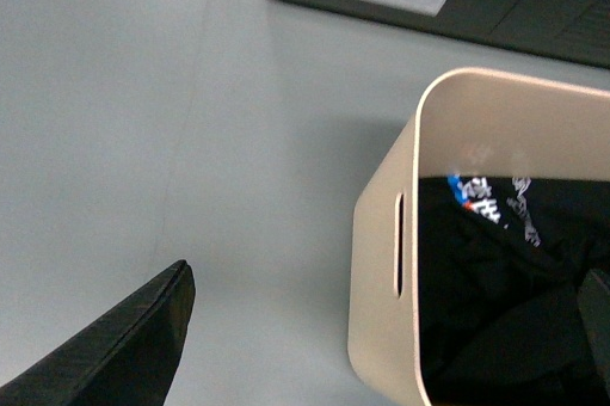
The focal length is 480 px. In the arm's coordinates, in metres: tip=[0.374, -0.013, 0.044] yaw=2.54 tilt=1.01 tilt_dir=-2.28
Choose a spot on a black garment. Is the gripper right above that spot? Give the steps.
Black garment: at (503, 338)
Where the gripper would land: (268, 402)
Gap right in the picture ≈ 0.211 m
Gap up in the picture ≈ 0.057 m
Picture right, in the arm's axes = (cos(yaw), sin(yaw)) = (cos(2.54), sin(2.54)) = (-0.824, 0.566)
Picture up, in the arm's axes = (-sin(yaw), cos(yaw)) = (-0.566, -0.824)
Move = gap right * picture right + gap up * picture up = 0.211 * (-0.824, 0.566) + 0.057 * (-0.566, -0.824) = (-0.206, 0.072) m
Goal = tip + move = (0.374, -0.013) + (-0.206, 0.072) = (0.168, 0.059) m
Distance to move = sqrt((-0.206)^2 + 0.072^2) = 0.218 m
Lined up (within 0.02 m)? 0.218 >= 0.02, so no
